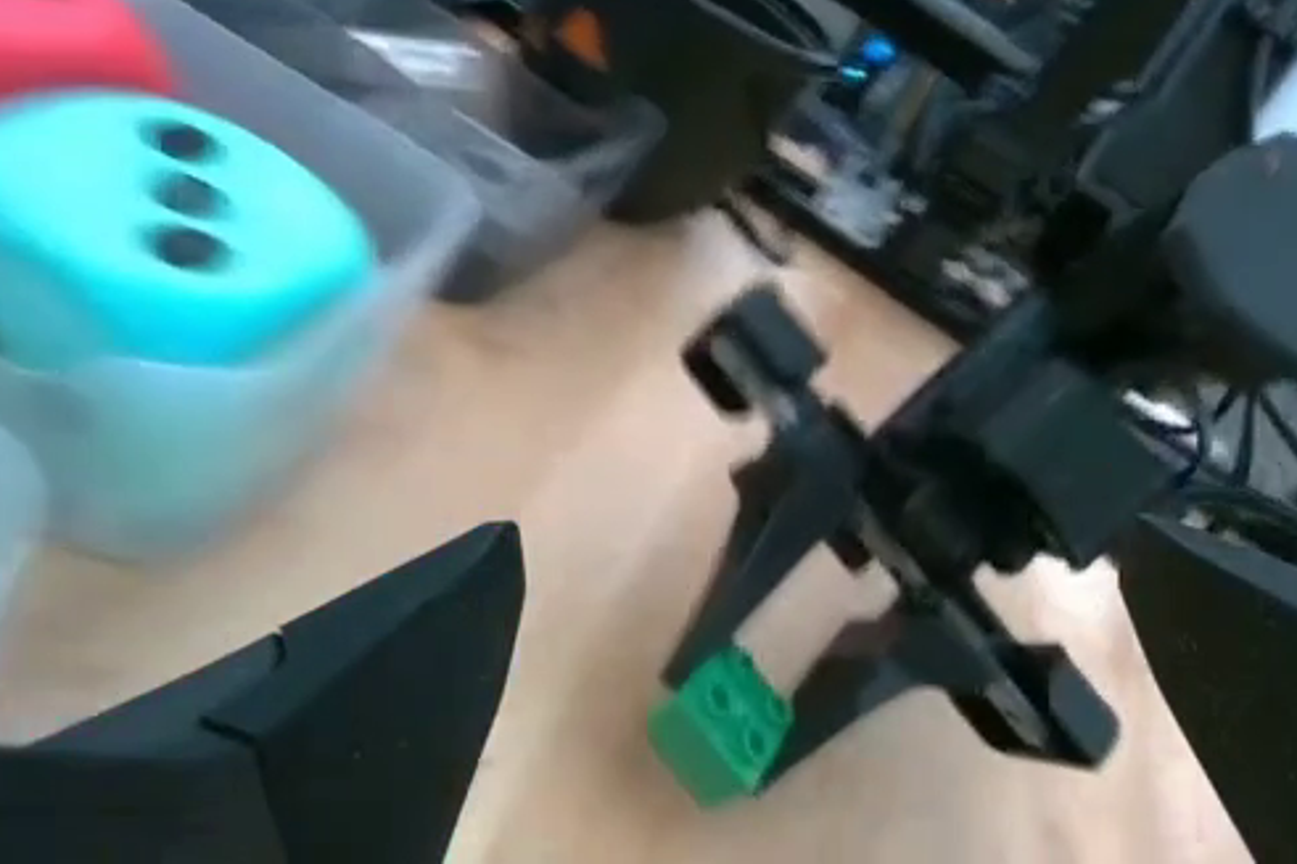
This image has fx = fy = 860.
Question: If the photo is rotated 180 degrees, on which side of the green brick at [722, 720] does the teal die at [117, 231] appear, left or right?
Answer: Right.

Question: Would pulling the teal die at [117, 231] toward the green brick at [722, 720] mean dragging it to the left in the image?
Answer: No.

